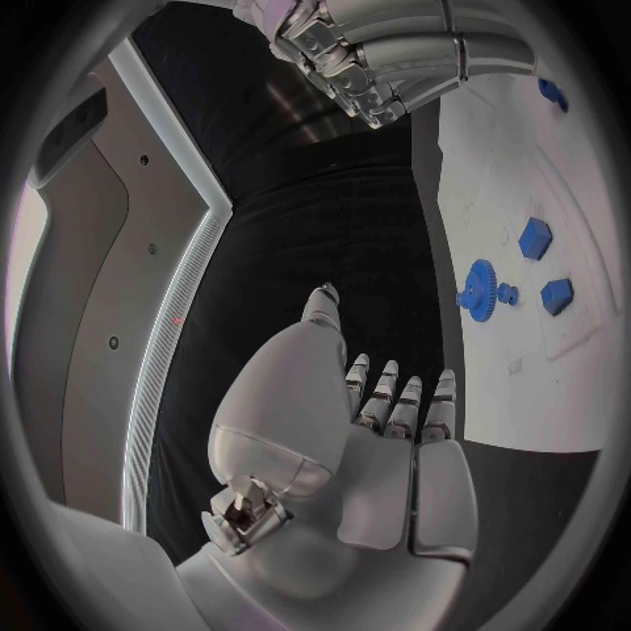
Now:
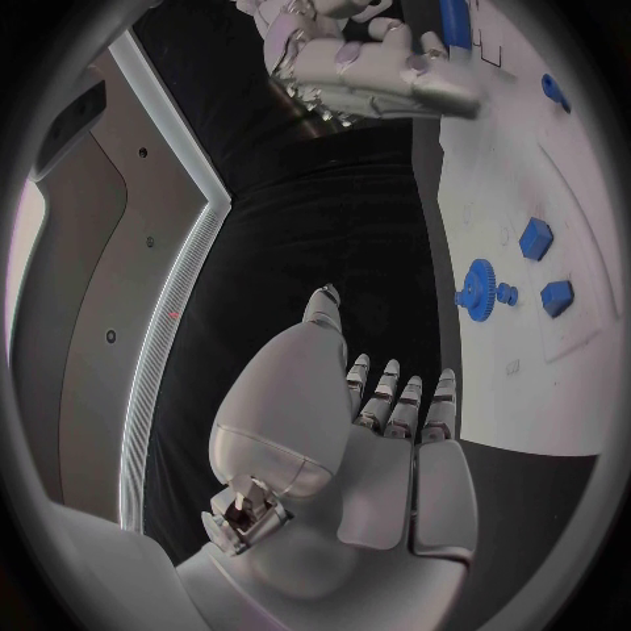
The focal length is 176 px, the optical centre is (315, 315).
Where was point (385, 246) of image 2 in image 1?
[386, 249]
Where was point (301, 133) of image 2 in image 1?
[301, 138]
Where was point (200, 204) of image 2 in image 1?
[201, 210]
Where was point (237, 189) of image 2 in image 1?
[238, 196]
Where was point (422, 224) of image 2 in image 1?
[423, 225]
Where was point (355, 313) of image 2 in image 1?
[357, 316]
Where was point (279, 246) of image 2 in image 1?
[280, 251]
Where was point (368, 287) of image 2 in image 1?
[370, 290]
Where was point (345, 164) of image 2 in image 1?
[345, 168]
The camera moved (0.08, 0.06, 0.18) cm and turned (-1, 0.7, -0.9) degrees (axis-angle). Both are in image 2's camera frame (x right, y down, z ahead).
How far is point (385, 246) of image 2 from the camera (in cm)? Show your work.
Match in image 1: (386, 249)
Lens distortion: too large to triangulate
Depth ≈ 71.0 cm
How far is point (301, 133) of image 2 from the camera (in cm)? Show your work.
Match in image 1: (301, 138)
Lens distortion: small
Without the rotation = (301, 138) rotated by (1, -0.7, 0.9) degrees = (301, 131)
Disparity in y = 131 - 133 = -2 px, too small to triangulate
Depth ≈ 95.4 cm
